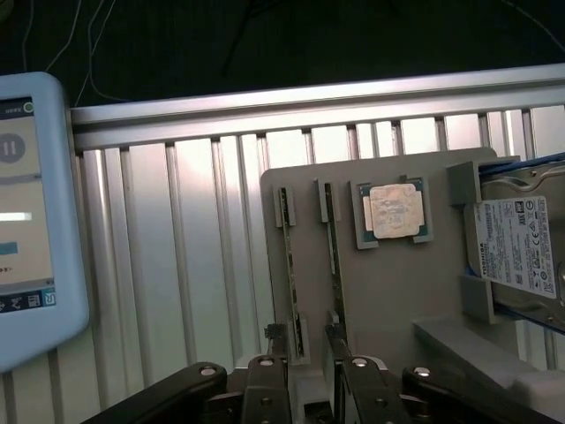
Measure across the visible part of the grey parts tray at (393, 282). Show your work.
Physical size ≈ 18.1 cm
Edges: (376, 159), (398, 370)
Apparent size = √((398 − 376)² + (370 − 159)²) = 212 px
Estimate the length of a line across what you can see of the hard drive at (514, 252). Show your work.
Physical size ≈ 10.7 cm
Edges: (514, 163), (514, 314)
Apparent size = 314 − 163 = 151 px
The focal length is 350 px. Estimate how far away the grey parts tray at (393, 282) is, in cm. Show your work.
Distance = focal length × physical size / apparent size = 350 × 18.1 / 212 = 29.9 cm
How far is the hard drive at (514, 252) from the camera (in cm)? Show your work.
Distance = focal length × physical size / apparent size = 350 × 10.7 / 151 = 24.8 cm
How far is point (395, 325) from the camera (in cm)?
29.6
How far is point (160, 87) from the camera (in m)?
1.144
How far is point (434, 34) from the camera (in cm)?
117.1
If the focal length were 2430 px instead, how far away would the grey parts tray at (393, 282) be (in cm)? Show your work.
Distance = focal length × physical size / apparent size = 2430 × 18.1 / 212 = 207.5 cm
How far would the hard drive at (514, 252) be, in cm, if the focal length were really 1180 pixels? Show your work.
Distance = focal length × physical size / apparent size = 1180 × 10.7 / 151 = 83.6 cm
